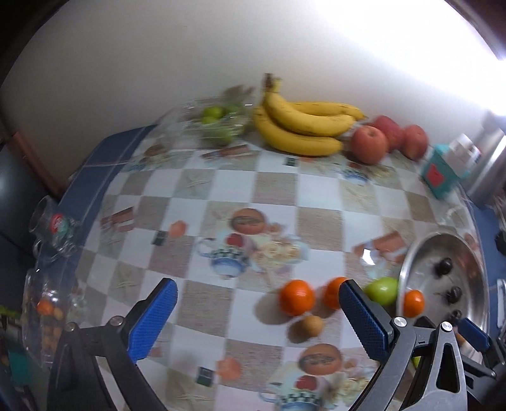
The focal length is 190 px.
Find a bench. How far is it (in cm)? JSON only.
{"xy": [278, 196], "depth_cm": 28.1}
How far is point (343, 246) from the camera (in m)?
0.236
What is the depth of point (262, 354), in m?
0.181
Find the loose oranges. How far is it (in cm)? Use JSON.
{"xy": [296, 301], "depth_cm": 17.9}
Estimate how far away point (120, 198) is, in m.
0.308
